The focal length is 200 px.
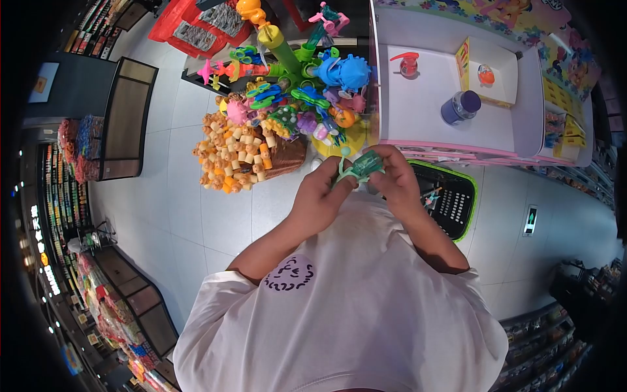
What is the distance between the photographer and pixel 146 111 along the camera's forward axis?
1672mm

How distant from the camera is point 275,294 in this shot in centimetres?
21.9

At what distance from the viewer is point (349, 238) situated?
31.4 centimetres

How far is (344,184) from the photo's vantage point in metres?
0.279

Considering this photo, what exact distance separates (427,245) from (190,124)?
6.819 ft

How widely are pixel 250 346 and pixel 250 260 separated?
0.185 metres

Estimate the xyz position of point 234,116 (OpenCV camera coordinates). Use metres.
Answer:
(-0.179, -0.154, 0.357)

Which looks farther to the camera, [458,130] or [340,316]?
[458,130]

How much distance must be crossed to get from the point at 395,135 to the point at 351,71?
0.235 meters

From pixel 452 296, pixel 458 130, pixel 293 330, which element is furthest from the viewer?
pixel 458 130

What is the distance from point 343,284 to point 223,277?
241 millimetres

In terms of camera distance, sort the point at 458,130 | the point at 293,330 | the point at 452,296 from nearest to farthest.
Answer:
1. the point at 293,330
2. the point at 452,296
3. the point at 458,130

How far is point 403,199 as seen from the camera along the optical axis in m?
0.278

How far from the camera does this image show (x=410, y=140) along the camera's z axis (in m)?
0.445

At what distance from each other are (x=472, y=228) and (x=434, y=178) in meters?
0.528

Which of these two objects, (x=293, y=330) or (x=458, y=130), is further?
(x=458, y=130)

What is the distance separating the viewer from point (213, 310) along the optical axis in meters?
0.230

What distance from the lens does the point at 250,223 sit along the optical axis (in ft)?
5.111

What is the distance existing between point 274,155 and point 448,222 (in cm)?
103.7

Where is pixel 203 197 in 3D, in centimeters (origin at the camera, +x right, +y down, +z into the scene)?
(-109.6, 3.8, 160.5)

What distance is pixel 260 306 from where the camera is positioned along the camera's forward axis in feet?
0.663

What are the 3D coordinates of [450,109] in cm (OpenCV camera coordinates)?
(28.7, -18.9, 36.0)
